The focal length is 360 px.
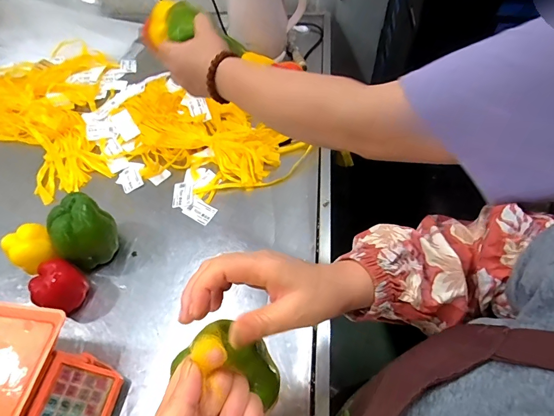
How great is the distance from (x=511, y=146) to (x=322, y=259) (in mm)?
353

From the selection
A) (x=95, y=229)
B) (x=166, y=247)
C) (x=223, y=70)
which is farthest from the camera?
(x=166, y=247)

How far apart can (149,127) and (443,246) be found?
681 millimetres

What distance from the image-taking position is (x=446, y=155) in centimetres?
36.8

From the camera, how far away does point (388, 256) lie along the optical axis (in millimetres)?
319

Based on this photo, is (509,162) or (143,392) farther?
(143,392)

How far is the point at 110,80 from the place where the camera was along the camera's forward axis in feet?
3.135

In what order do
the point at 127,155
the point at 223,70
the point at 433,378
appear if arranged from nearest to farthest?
the point at 433,378, the point at 223,70, the point at 127,155

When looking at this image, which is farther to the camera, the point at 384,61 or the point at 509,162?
the point at 384,61

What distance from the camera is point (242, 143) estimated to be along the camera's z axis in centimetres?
75.9

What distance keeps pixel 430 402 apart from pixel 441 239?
0.506ft

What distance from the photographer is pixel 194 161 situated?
2.532 ft

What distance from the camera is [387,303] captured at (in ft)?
1.022

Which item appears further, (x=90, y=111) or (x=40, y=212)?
(x=90, y=111)

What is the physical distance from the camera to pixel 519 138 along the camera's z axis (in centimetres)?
32.0

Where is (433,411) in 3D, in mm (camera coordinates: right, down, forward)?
(100, 130, 230)

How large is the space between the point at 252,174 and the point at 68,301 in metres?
0.384

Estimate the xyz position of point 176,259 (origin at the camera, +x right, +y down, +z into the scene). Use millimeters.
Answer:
(-180, 92, 647)

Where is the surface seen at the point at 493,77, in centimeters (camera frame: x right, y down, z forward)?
(18.6, -11.2, 30.9)

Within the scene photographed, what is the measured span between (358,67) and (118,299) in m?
1.031

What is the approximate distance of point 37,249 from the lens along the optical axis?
0.586 m

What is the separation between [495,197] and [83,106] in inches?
35.71

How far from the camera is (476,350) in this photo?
239mm
